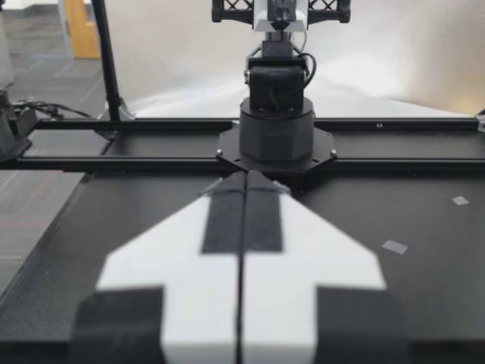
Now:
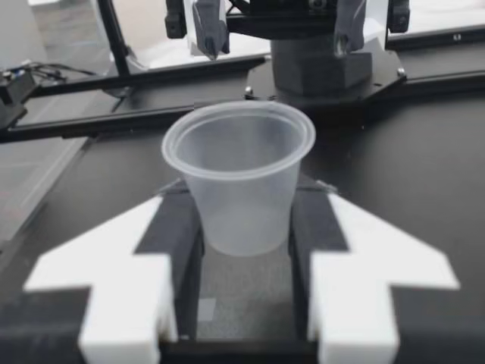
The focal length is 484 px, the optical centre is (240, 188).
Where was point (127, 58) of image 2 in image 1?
[119, 107]
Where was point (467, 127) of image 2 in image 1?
[374, 199]
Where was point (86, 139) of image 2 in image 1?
[84, 174]
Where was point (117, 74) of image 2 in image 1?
[109, 119]
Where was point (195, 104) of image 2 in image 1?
[175, 157]
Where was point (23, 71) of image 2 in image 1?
[27, 108]
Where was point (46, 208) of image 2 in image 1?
[58, 231]
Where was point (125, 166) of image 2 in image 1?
[119, 202]
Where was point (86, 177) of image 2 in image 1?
[88, 208]
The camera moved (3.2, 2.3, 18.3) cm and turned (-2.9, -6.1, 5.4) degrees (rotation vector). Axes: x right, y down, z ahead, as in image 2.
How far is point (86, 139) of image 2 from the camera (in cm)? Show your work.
Match in image 1: (84, 174)
Lens distortion: small
Corrected for the turn = (84, 174) rotated by (2.9, 6.1, -5.4) degrees = (137, 162)
Disparity in x = 137 − 86 = 51 px
Pixels from centre = 137 − 240 = -103 px
Depth = (focal length × move right − pixels from centre × move ahead) ÷ disparity = (484 × 3.2 − (-103) × 18.3) ÷ 51 = (1548.8 − (-1884.9)) ÷ 51 = 3433.7 ÷ 51 = 67.3 cm
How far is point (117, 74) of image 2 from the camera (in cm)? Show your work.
Match in image 1: (109, 119)
Lens distortion: small
Corrected for the turn = (109, 119) rotated by (2.9, 6.1, -5.4) degrees = (155, 106)
Disparity in x = 155 − 117 = 38 px
Pixels from centre = 155 − 240 = -85 px
Depth = (focal length × move right − pixels from centre × move ahead) ÷ disparity = (484 × 3.2 − (-85) × 18.3) ÷ 38 = (1548.8 − (-1555.5)) ÷ 38 = 3104.3 ÷ 38 = 81.7 cm
